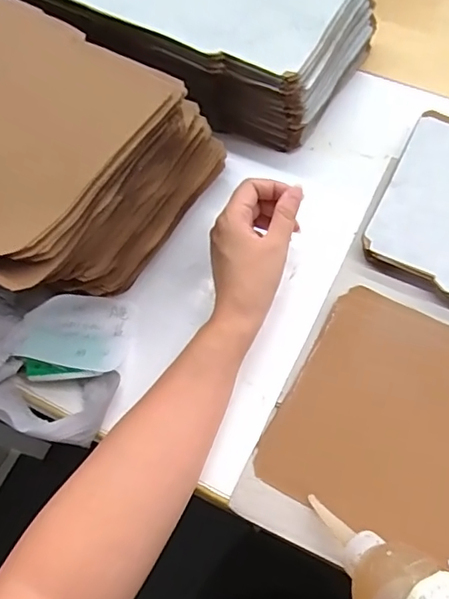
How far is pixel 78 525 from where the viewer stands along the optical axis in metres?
0.313

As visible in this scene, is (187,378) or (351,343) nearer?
(187,378)

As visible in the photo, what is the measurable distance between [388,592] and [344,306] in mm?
232

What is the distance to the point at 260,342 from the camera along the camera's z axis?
429 mm

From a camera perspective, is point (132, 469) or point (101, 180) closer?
point (132, 469)

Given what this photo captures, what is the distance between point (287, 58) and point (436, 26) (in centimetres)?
23.8

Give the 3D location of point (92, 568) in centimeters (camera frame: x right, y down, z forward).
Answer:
(-7.7, 16.0, 30.2)

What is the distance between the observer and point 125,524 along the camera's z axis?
1.037 feet

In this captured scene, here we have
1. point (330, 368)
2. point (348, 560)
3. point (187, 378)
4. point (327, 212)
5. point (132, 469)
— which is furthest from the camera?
point (327, 212)

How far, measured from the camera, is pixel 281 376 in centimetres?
41.1

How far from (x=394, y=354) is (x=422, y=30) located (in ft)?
1.302

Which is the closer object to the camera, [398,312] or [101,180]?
[101,180]

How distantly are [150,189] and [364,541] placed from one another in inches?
12.23

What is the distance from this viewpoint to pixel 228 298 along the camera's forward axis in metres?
0.391

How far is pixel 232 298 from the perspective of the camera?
1.277 feet

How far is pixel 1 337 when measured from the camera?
0.403 meters

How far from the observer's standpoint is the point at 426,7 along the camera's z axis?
58.6cm

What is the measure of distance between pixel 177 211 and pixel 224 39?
0.543 feet

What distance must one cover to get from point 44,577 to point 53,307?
0.209m

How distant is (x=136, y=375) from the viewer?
423 mm

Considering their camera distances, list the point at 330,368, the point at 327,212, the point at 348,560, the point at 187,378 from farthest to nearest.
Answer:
the point at 327,212
the point at 330,368
the point at 187,378
the point at 348,560

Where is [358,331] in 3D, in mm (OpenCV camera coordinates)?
(114, 27, 419)

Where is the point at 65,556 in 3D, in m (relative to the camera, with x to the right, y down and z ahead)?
(-0.093, 0.152, 0.303)
